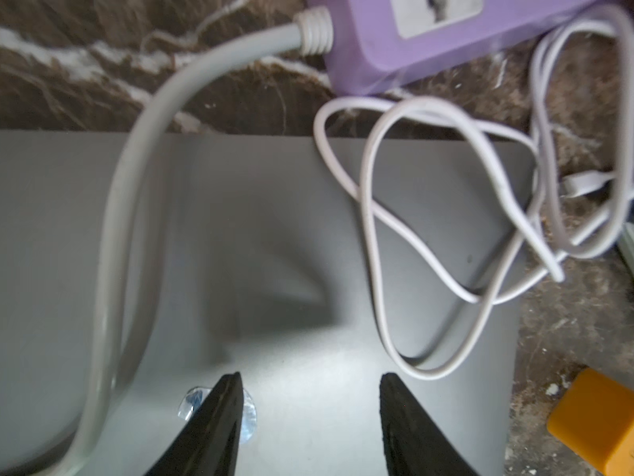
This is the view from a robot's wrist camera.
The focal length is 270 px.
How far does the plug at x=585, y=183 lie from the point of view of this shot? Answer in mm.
153
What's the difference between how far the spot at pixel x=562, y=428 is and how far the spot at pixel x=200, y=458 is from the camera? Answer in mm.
114
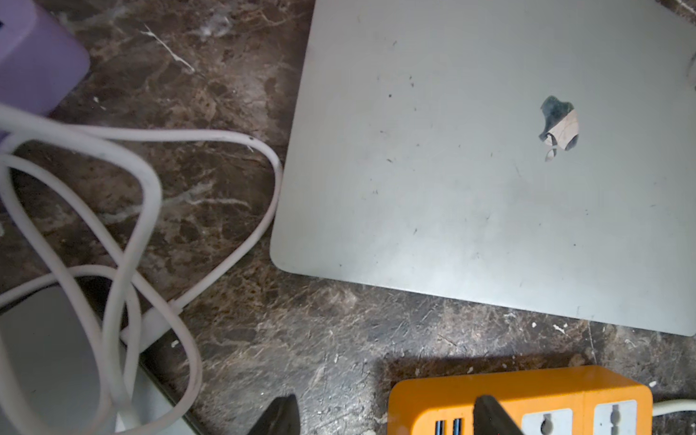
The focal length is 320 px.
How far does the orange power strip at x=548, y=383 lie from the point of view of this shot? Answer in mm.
167
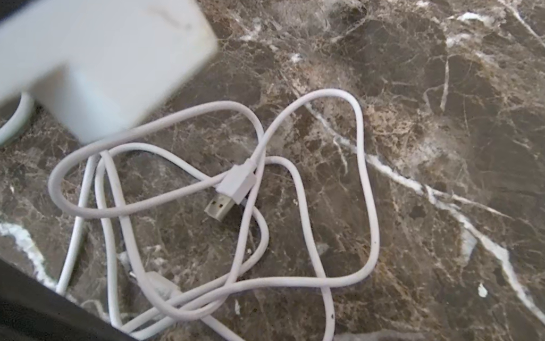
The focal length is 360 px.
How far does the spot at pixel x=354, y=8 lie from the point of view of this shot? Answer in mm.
284
